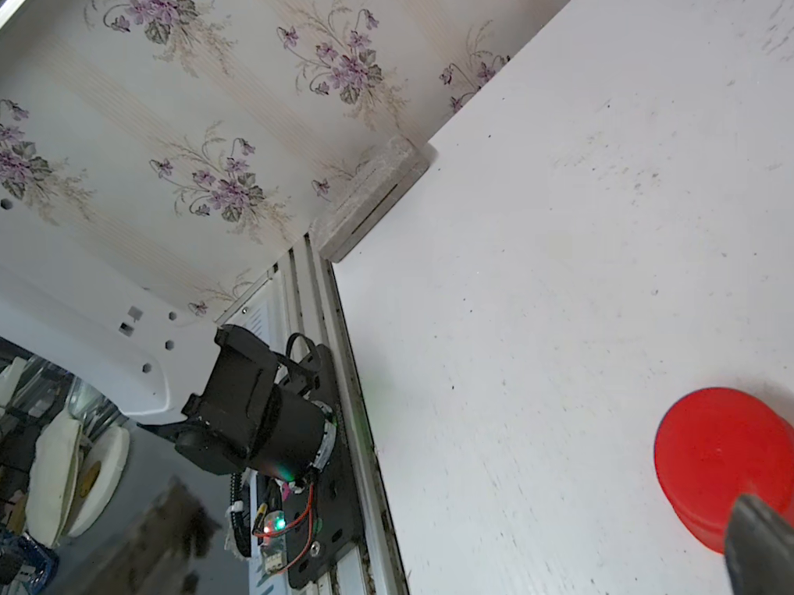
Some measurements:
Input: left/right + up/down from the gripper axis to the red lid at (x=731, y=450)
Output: 0.131 meters to the right, 0.114 meters down
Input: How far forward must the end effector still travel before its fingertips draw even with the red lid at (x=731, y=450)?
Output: 0.118 meters
